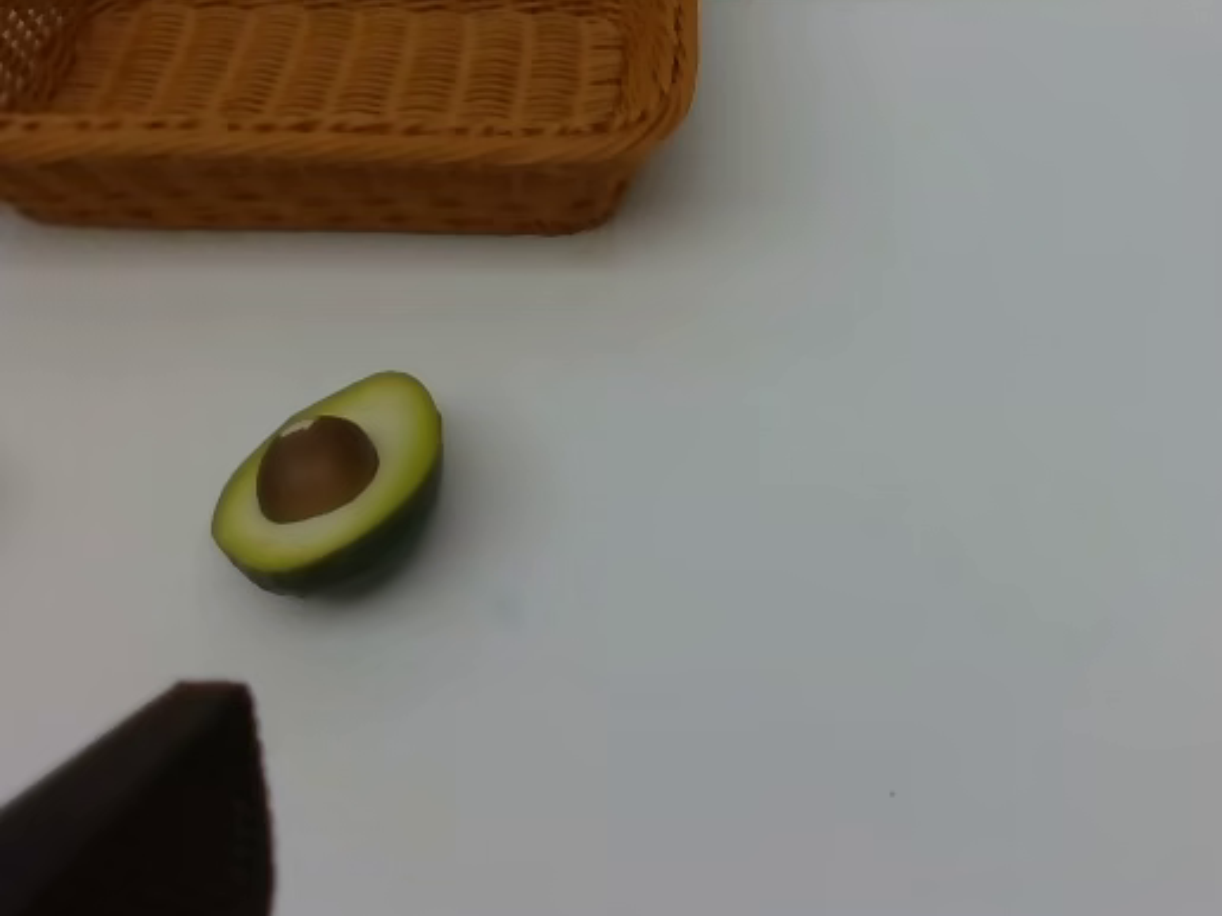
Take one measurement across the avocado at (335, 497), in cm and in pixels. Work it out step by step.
Actual size ≈ 7.8 cm
Edge pixels: (253, 580), (431, 402)
Size in pixels = √((431 − 253)² + (580 − 402)²) = 252 px
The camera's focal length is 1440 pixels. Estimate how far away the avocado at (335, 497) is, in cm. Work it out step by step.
Depth = focal length × actual size ÷ size in pixels = 1440 × 7.8 ÷ 252 = 44.6 cm
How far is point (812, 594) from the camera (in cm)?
45.5
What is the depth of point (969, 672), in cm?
43.8
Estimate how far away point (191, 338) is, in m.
0.522
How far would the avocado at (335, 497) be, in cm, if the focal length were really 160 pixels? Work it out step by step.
Depth = focal length × actual size ÷ size in pixels = 160 × 7.8 ÷ 252 = 5.0 cm
